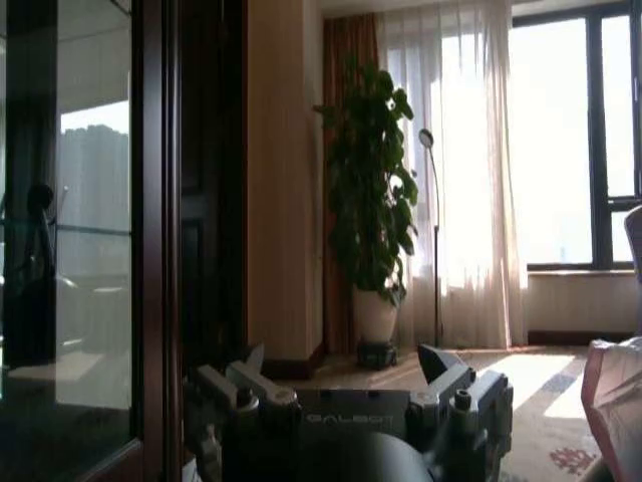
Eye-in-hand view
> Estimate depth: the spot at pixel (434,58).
3076 millimeters
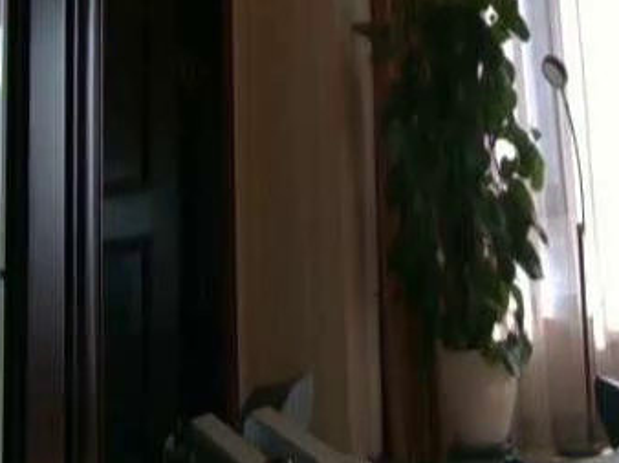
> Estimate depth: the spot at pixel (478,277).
2181 millimeters
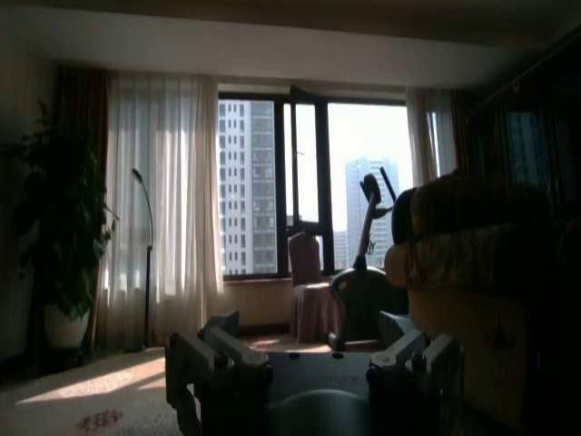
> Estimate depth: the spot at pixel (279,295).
3552 millimeters
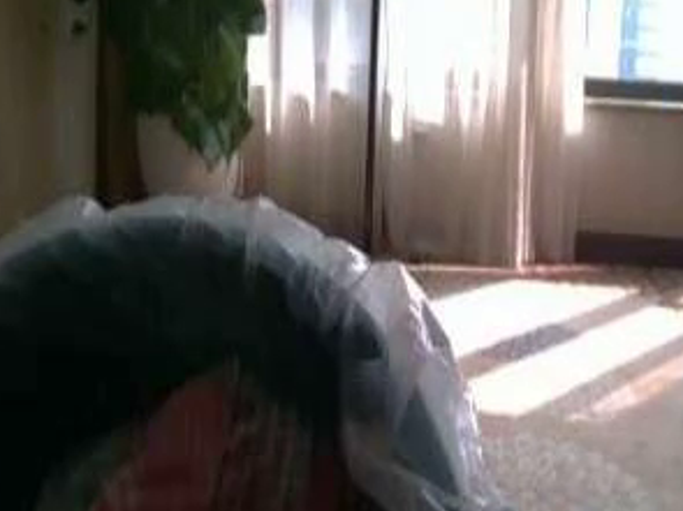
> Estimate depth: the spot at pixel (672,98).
2872 millimeters
